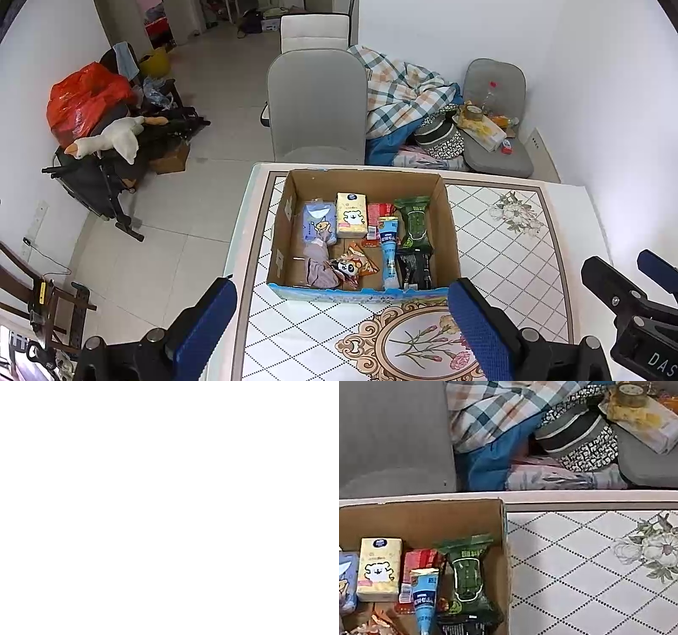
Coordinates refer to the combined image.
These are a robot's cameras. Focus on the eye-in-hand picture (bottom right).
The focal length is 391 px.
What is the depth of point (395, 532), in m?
0.584
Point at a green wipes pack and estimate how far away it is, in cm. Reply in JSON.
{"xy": [471, 578], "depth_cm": 52.2}
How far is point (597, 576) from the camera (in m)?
0.579
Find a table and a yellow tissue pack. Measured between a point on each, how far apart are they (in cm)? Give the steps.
Table: at (625, 616), depth ≈ 54.1 cm
Yellow tissue pack: at (378, 576), depth ≈ 54.1 cm
Gap in the image plane ≈ 36.2 cm
Depth gap = 54.1 − 54.1 = 0.0 cm
Distance = √(gap in the image plane² + depth gap²) = √(36.2² + 0.0²) = 36.2 cm
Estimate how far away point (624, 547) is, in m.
0.604
